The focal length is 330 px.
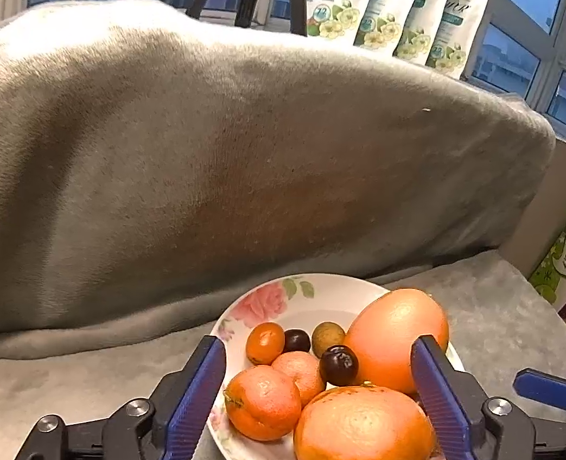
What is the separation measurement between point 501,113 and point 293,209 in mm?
219

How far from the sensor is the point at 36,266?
167 mm

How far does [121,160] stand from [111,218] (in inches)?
1.32

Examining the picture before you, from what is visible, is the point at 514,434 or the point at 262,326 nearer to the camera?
the point at 514,434

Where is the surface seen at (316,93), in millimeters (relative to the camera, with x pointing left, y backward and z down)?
(-17, -174, -76)

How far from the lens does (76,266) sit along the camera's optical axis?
0.176 metres

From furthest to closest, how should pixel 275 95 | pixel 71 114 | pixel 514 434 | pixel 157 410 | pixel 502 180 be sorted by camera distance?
pixel 502 180 > pixel 275 95 > pixel 71 114 > pixel 157 410 > pixel 514 434

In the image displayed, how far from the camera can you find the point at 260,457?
147 millimetres

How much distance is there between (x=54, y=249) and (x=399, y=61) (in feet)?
0.851

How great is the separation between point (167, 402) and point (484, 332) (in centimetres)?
29.8

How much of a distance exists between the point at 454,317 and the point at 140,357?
27.4cm

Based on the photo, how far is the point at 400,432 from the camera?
4.84 inches

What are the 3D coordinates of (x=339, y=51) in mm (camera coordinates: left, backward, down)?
(-32, -179, -109)

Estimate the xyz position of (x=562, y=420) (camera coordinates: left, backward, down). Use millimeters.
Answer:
(-246, -180, 168)

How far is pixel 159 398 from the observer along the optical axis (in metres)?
0.078

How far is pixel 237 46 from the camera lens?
0.150m

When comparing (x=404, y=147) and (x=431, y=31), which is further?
(x=431, y=31)

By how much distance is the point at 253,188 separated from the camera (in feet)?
0.627

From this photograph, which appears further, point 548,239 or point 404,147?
point 548,239

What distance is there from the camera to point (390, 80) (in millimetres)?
191

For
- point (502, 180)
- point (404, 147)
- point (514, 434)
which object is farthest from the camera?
point (502, 180)

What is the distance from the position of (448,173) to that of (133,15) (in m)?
0.265

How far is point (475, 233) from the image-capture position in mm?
342
